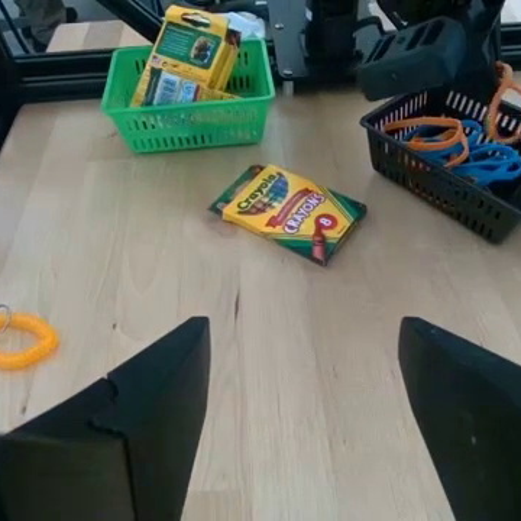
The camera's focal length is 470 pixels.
The approach-axis offset between the TCP and the yellow-green crayon box located at (274, 201) is 28.9 centimeters.
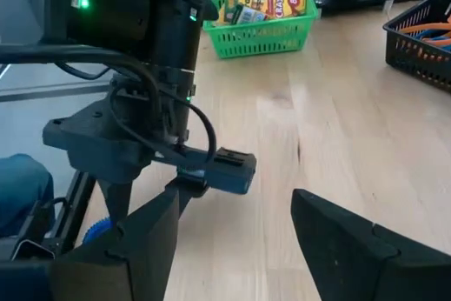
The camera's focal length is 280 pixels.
The approach-axis offset between the TCP and the green basket located at (270, 36) is 32.9 centimeters.
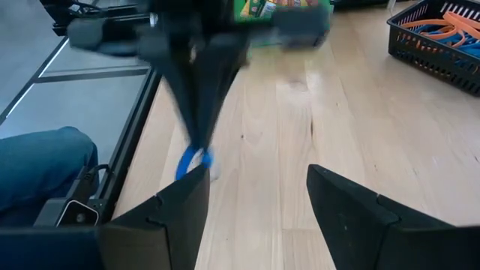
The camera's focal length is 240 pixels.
The approach-axis offset between the TCP and the black basket located at (452, 64) is 21.2 centimeters.
